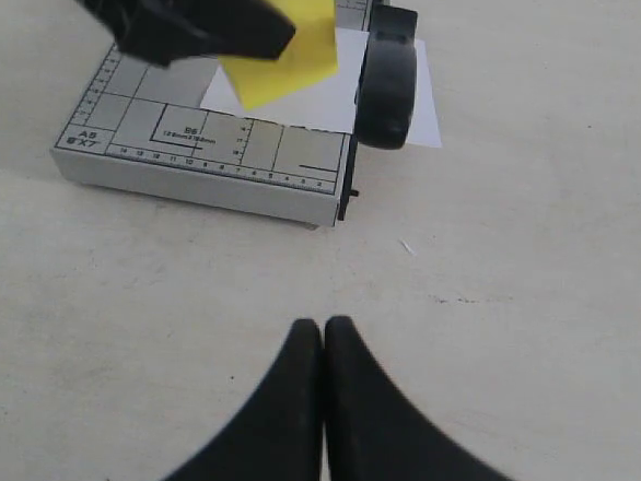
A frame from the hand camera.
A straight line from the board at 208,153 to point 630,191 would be 30.3 centimeters long.
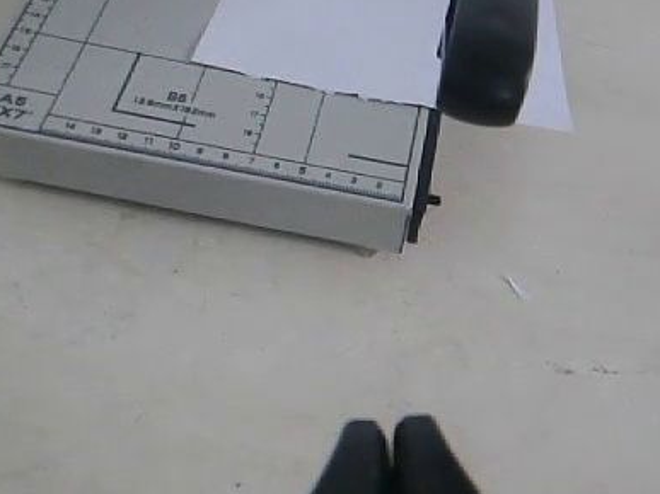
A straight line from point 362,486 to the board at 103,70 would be 29.2 centimeters long.
